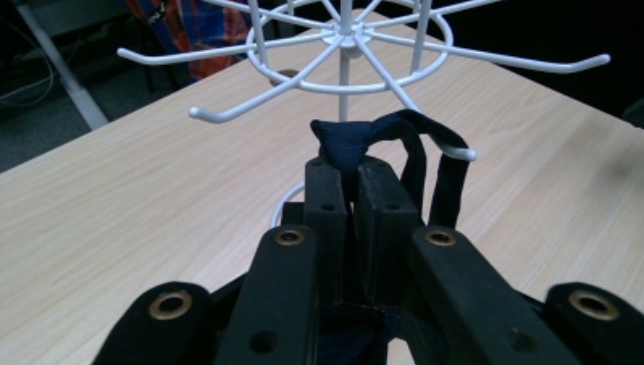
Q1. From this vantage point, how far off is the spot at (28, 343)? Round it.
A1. roughly 0.27 meters

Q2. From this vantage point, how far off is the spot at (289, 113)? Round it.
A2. roughly 0.45 meters

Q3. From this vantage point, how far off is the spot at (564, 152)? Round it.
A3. roughly 0.41 meters

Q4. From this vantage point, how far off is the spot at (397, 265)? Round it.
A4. roughly 0.08 meters

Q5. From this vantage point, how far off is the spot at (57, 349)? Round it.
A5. roughly 0.27 meters

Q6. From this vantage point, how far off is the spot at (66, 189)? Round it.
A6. roughly 0.37 meters

